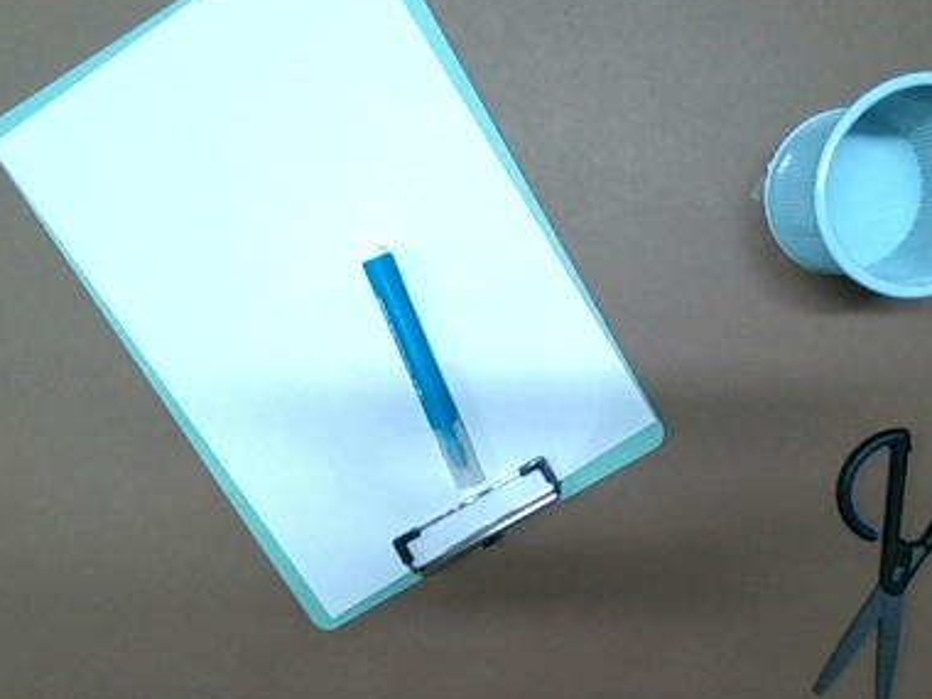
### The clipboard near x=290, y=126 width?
Around 22.1 cm, I'd say.

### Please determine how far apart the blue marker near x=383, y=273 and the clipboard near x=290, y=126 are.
Estimated: 8.6 cm.

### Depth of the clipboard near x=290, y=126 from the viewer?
The camera is 47.0 cm from the clipboard near x=290, y=126.

